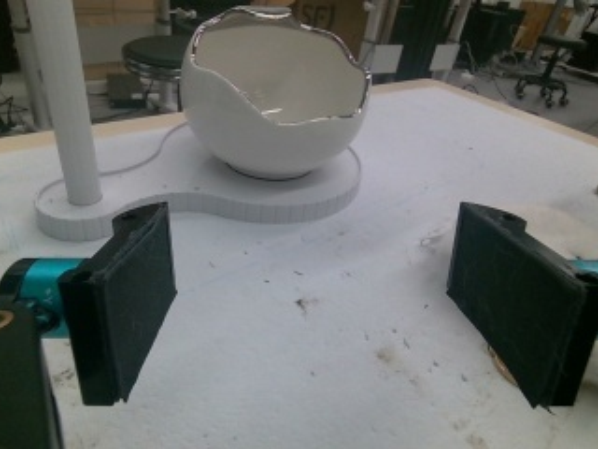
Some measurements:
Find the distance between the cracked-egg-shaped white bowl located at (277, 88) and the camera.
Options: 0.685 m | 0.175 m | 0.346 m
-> 0.346 m
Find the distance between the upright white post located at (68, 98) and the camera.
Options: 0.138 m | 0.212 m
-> 0.212 m
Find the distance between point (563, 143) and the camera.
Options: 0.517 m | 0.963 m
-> 0.517 m
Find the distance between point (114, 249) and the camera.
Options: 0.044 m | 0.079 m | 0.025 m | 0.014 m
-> 0.079 m
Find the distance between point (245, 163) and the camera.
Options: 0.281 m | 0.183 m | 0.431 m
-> 0.281 m
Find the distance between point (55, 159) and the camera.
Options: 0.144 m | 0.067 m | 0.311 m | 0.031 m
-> 0.311 m
